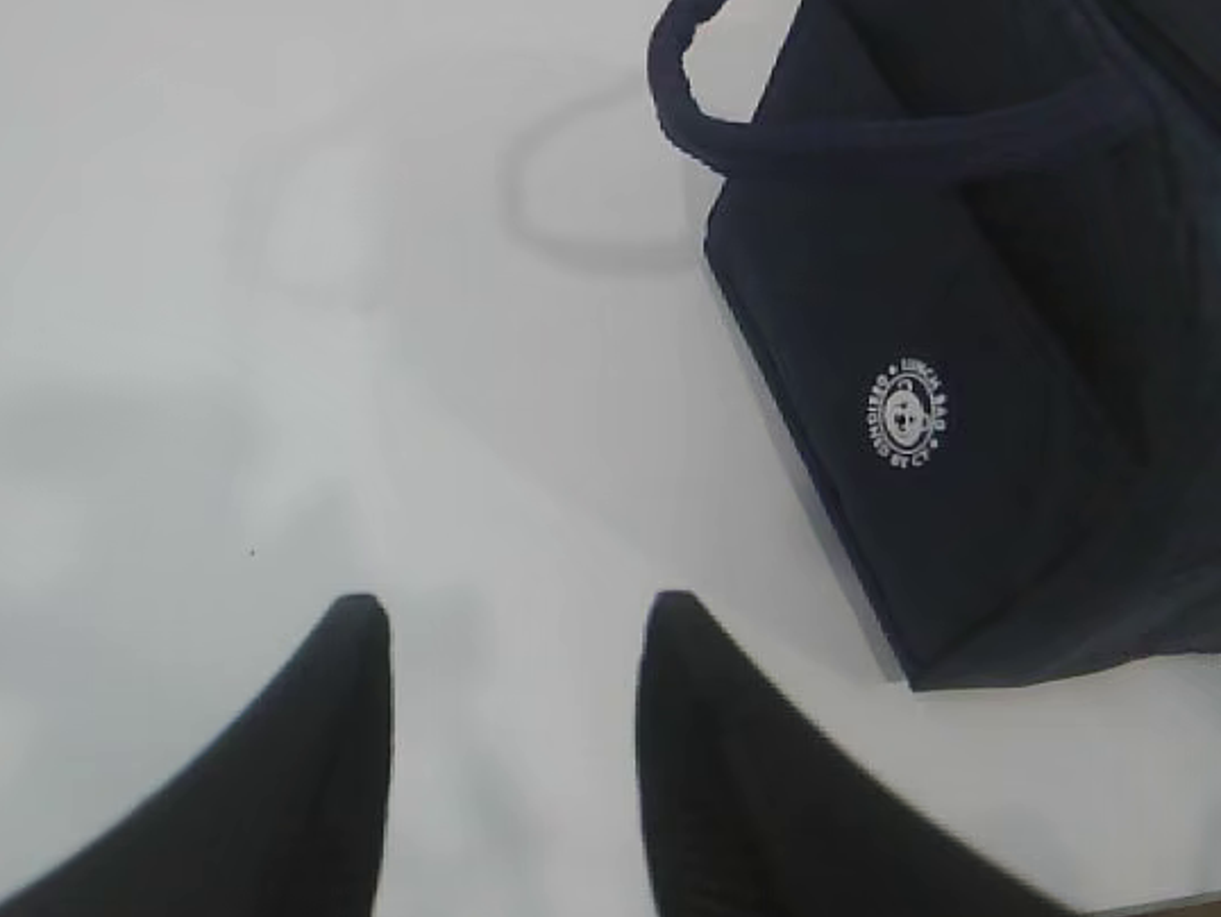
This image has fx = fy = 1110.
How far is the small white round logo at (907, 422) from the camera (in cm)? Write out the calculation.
Real span: about 3.3 cm
Edge pixels: (907, 359), (907, 466)
Span in pixels = 466 - 359 = 107 px
Distance from the camera = focal length * real span / span in pixels = 1110 * 3.3 / 107 = 34.2 cm
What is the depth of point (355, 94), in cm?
54.9
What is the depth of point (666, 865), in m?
0.10
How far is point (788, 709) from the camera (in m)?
0.09
